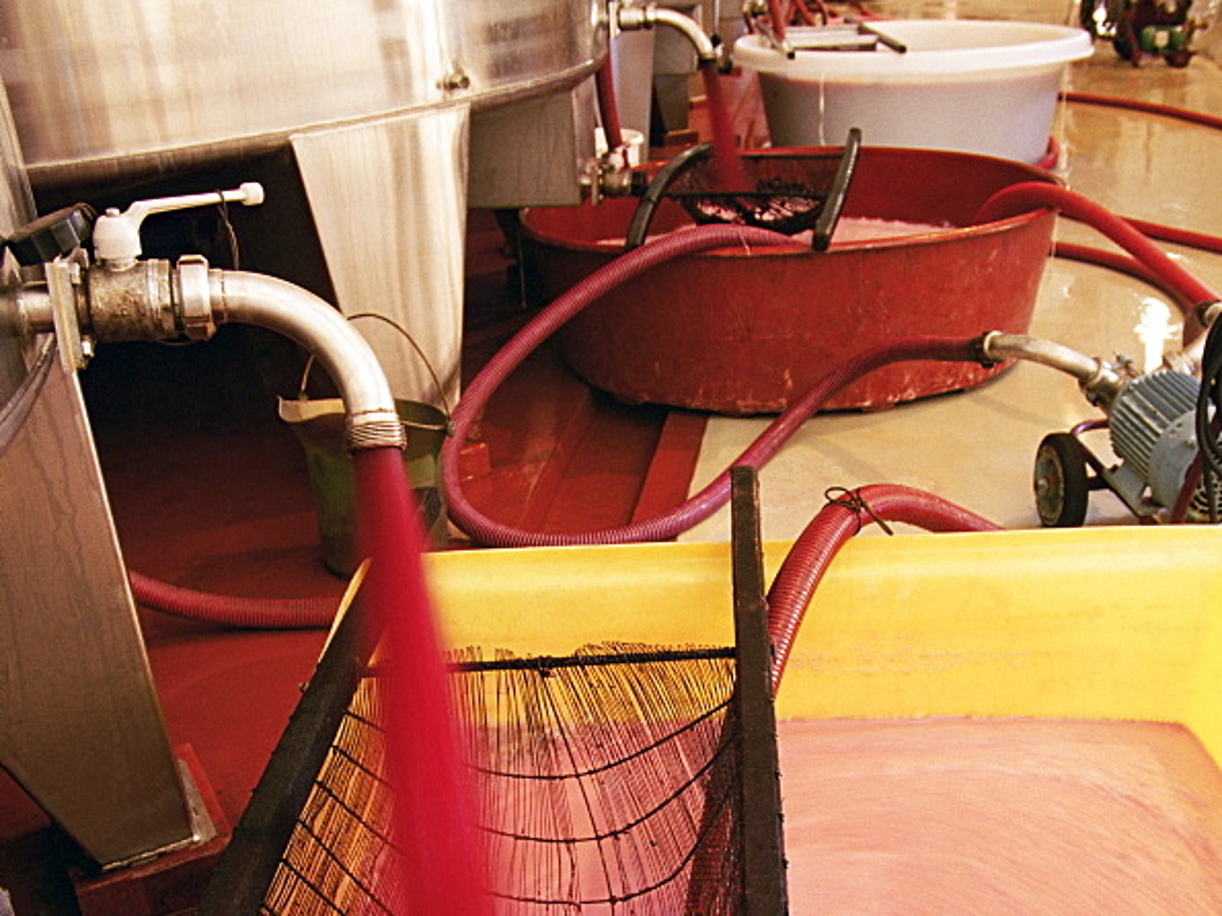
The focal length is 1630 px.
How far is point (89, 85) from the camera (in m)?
2.470
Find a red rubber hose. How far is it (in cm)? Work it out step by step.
Pixel: (721, 481)
Edges: (442, 465), (972, 341)
Size in the image = sqrt((972 - 442)^2 + (465 - 341)^2) = 544 px
Physical size ≈ 112.0 cm
Depth = focal length * physical size / size in the image = 1630 * 112.0 / 544 = 335.6 cm
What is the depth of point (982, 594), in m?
2.503
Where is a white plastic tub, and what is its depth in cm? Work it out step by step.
Pixel: (923, 85)
Edges: (762, 89), (1087, 56)
Size in the image = sqrt((1087 - 762)^2 + (89 - 56)^2) = 327 px
Physical size ≈ 99.9 cm
Depth = focal length * physical size / size in the image = 1630 * 99.9 / 327 = 498.0 cm
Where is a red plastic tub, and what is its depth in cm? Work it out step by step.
Pixel: (806, 294)
Edges: (559, 335), (1048, 253)
Size in the image = sqrt((1048 - 559)^2 + (335 - 253)^2) = 496 px
Physical size ≈ 112.7 cm
Depth = focal length * physical size / size in the image = 1630 * 112.7 / 496 = 370.4 cm
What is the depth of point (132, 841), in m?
2.423
